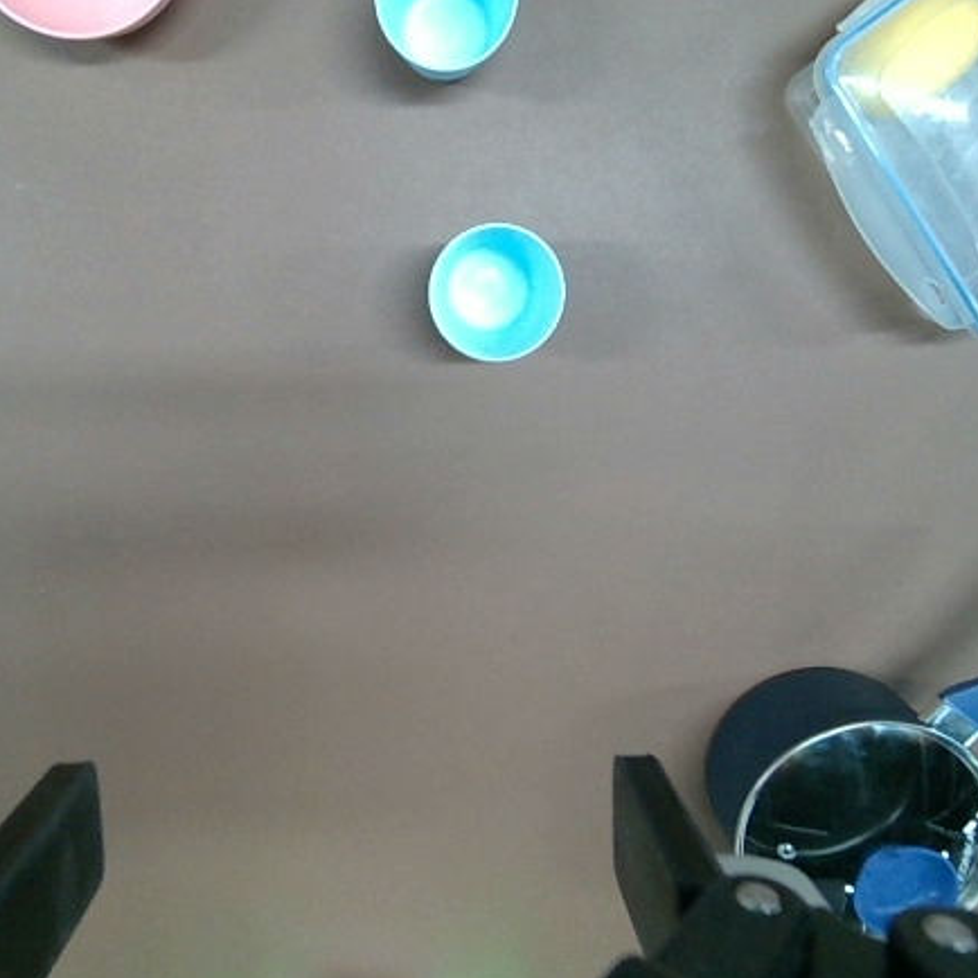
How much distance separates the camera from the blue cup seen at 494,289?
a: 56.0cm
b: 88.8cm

a

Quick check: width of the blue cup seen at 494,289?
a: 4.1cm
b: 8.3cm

b

